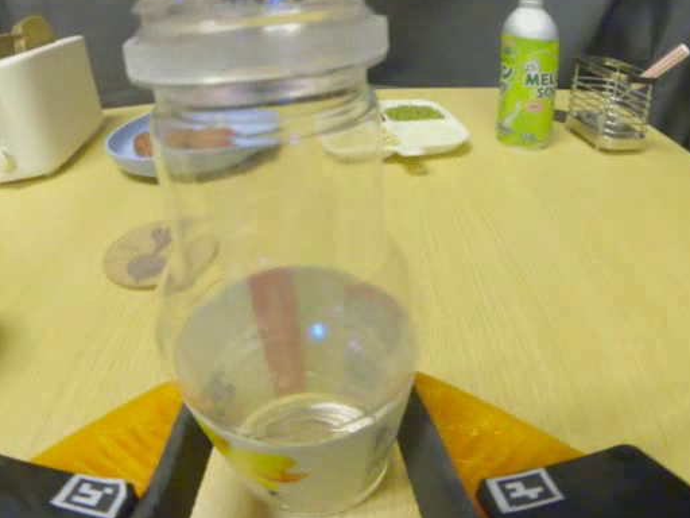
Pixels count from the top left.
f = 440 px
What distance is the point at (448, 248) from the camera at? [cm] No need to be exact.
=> 30 centimetres
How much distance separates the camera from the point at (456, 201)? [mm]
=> 350 millimetres
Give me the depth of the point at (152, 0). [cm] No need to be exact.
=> 5 centimetres
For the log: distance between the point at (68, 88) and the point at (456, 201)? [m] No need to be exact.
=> 0.49 metres
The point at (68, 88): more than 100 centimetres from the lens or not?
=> Nope
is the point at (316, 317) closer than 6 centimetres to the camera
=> Nope
